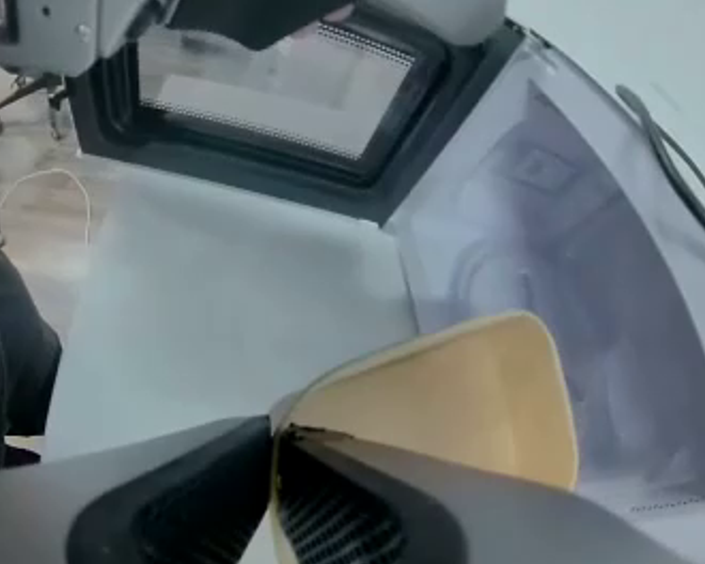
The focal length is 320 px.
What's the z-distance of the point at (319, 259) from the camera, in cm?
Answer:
31.6 cm
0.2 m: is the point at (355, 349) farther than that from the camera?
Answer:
yes
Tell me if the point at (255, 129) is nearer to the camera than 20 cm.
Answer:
no
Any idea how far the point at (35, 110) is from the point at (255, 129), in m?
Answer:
1.576 m
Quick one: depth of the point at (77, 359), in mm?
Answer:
188 mm
